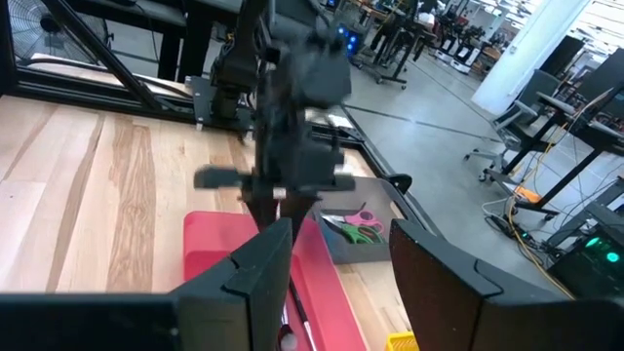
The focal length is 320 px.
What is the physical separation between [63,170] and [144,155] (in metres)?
0.115

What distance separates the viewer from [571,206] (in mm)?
3316

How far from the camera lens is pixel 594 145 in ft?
8.602

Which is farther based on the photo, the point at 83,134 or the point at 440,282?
the point at 83,134

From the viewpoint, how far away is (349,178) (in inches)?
14.89

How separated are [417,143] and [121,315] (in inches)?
150.59

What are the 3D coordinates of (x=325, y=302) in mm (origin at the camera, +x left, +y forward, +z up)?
(-17, 410, -162)

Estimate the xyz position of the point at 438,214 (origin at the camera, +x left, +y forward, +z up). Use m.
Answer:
(-1.034, 2.603, -0.300)

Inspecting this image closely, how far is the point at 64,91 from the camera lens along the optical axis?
0.564 metres

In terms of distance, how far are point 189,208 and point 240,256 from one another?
17.47 inches

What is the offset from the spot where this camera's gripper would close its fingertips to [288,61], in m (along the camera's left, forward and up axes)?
(0.032, 0.177, 0.123)

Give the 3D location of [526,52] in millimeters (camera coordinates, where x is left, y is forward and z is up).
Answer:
(-3412, 5024, 2002)

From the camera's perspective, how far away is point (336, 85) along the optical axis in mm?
287

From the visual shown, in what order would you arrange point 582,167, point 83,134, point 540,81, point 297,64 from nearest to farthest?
1. point 297,64
2. point 83,134
3. point 582,167
4. point 540,81

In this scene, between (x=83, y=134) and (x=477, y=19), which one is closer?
(x=83, y=134)

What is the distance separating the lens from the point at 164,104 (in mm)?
633

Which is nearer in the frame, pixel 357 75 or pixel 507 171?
pixel 507 171

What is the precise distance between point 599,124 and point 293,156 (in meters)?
3.260

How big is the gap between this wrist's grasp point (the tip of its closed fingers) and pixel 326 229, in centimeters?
41.6

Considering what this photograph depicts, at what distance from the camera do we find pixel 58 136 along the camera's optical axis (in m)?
0.495

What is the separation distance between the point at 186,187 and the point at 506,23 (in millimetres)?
6549

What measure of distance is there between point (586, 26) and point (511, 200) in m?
3.484

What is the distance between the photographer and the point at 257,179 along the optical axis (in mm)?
329

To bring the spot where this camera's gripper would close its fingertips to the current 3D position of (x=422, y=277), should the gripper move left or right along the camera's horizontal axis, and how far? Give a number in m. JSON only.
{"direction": "right", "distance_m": 0.017}

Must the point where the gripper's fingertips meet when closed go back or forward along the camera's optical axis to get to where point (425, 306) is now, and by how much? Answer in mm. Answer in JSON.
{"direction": "back", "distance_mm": 30}

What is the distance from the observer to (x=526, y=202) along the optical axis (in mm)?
3090

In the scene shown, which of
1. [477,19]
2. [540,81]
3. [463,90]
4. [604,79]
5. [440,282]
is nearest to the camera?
[440,282]
